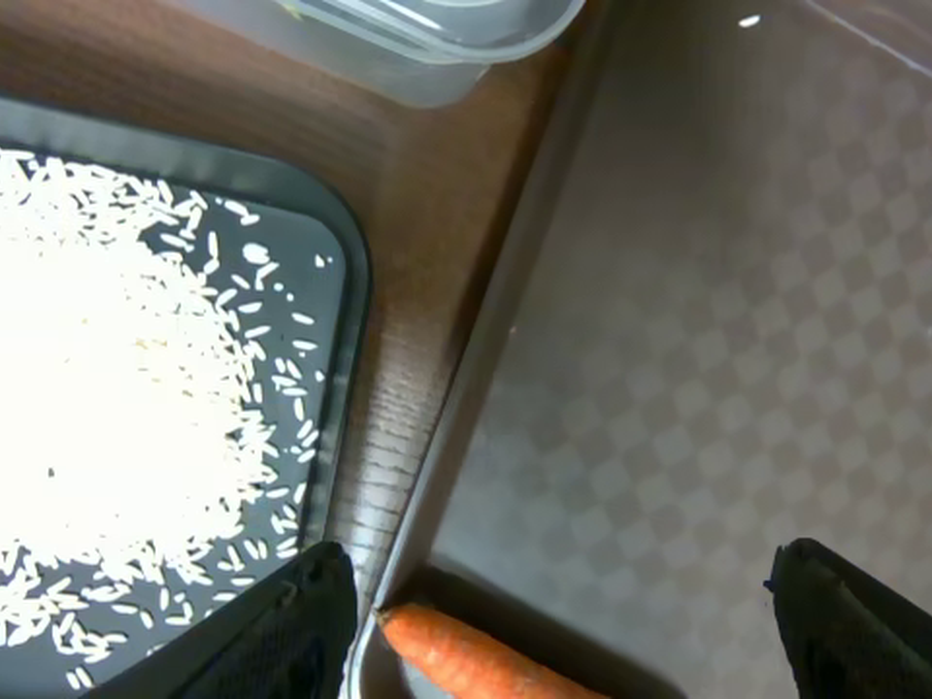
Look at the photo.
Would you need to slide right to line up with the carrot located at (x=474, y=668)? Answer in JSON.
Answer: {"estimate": false}
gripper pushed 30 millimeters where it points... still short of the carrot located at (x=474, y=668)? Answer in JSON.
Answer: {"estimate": true}
